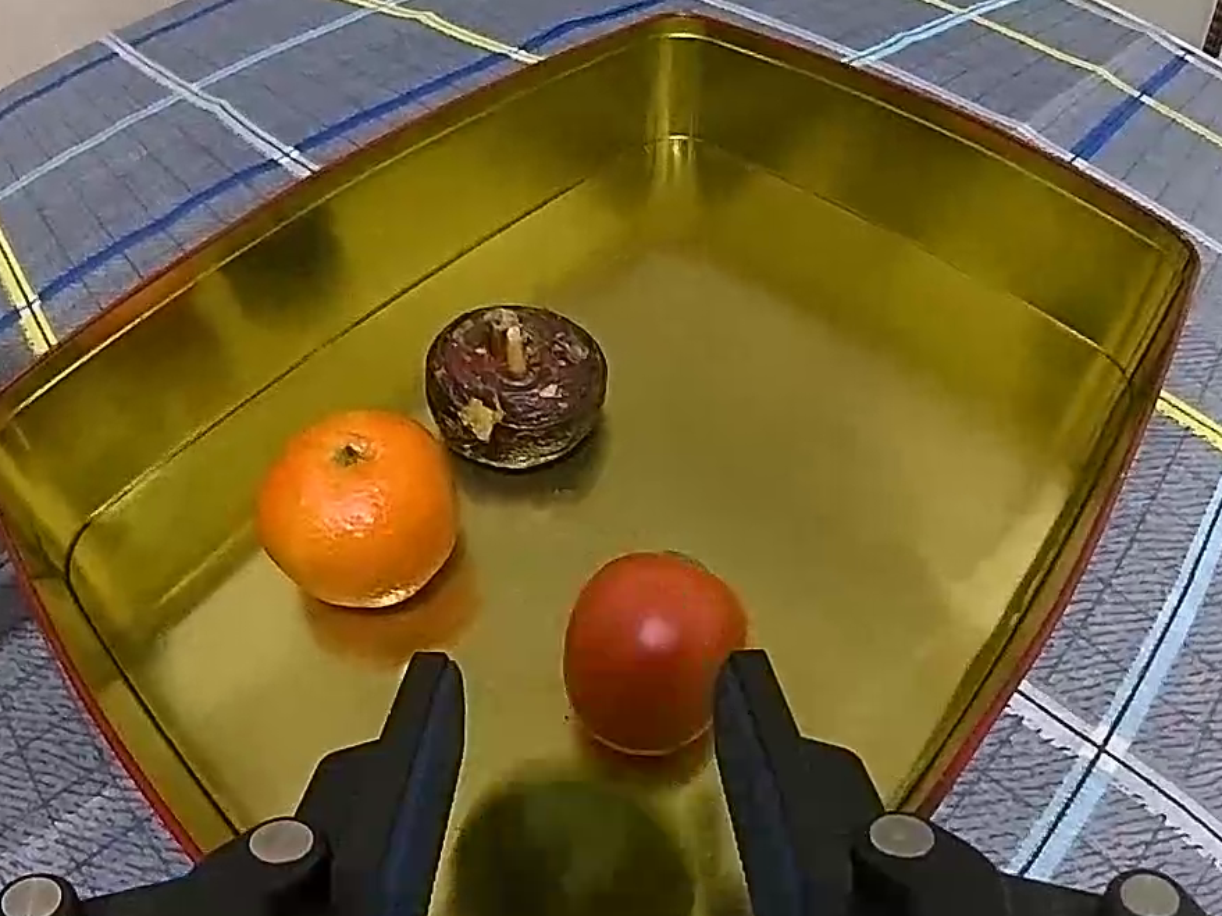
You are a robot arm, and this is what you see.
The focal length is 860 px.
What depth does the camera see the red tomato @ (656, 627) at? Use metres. 0.134 m.
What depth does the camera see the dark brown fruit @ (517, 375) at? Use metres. 0.179 m.
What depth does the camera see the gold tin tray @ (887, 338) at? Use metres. 0.216 m.
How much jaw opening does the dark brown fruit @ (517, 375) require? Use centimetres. 3.9 cm.
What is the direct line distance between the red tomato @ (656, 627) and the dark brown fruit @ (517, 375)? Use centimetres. 6.8 cm.
